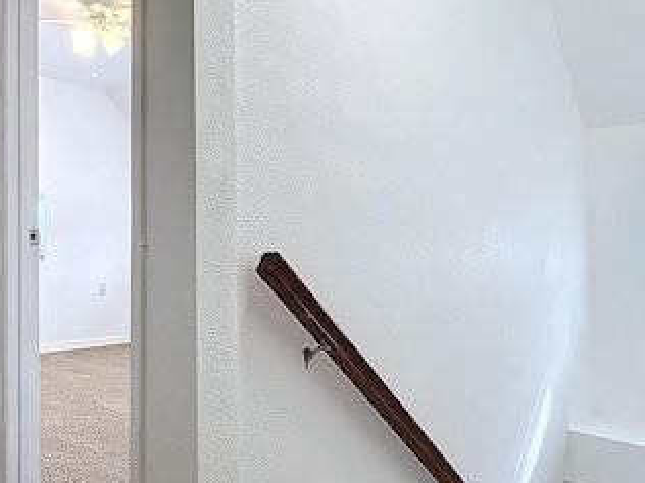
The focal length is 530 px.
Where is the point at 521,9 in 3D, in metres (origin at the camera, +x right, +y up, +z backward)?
(0.82, 1.02, -2.64)

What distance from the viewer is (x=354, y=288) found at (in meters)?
1.57

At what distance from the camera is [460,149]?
6.95 feet

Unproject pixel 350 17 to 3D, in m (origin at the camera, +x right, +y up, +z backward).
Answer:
(0.06, 0.64, -1.61)

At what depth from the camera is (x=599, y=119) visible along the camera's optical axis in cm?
330

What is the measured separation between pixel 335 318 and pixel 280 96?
61 cm

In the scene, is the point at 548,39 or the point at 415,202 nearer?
the point at 415,202

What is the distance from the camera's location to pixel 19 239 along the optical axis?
66.9 inches

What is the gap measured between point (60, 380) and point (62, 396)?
52cm

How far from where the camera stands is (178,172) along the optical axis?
112 centimetres

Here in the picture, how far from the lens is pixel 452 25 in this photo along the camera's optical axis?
6.96 ft

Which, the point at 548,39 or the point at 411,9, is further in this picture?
the point at 548,39

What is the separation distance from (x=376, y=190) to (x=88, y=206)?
4.55 m

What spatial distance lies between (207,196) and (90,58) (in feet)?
14.1

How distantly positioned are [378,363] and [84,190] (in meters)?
4.65

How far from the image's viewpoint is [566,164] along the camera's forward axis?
3109mm

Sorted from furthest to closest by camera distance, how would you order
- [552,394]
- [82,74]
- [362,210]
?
[82,74] > [552,394] > [362,210]

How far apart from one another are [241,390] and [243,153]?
1.79ft

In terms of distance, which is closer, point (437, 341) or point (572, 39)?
point (437, 341)

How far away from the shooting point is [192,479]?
1.06 metres

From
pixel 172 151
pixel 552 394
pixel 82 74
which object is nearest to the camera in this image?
pixel 172 151

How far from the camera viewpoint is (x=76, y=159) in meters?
5.26

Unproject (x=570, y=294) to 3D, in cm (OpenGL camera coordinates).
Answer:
(121, -28, -307)
